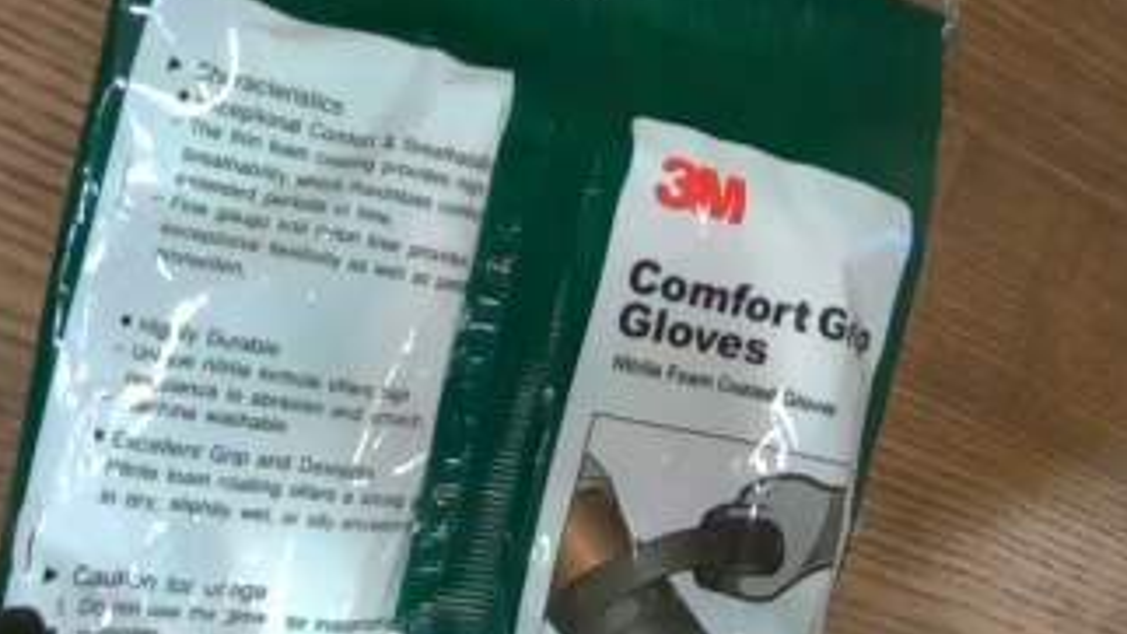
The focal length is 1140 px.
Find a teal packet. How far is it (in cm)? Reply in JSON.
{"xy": [502, 180], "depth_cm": 17.2}
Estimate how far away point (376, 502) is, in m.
0.165
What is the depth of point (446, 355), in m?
0.169
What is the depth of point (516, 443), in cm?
17.4
